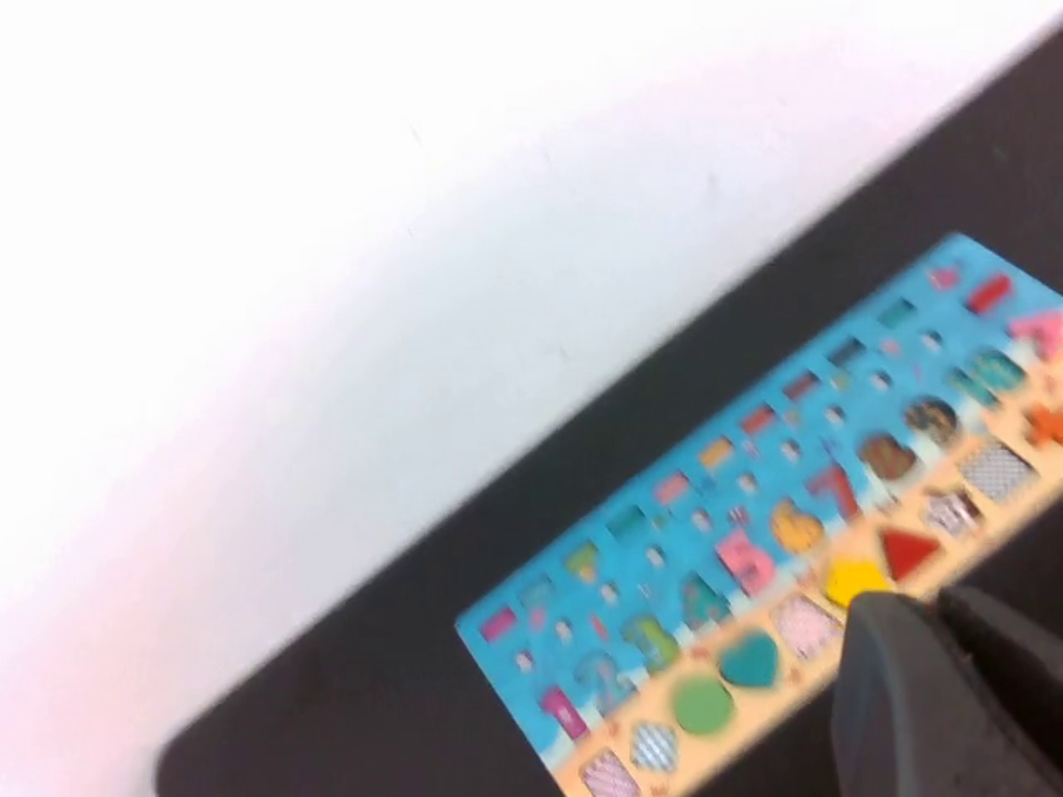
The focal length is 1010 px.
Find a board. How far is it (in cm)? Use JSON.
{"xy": [673, 626], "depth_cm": 65.9}
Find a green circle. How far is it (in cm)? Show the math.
Position in the image: (703, 704)
Edges: (673, 705), (733, 705)
Span in pixels = 733 - 673 = 60 px
True span ≈ 3.7 cm
Depth = focal length · true span / span in pixels = 1010 · 3.7 / 60 = 62.3 cm
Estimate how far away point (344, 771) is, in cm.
68.2
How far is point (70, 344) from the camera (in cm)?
49.8
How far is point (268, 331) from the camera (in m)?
0.562
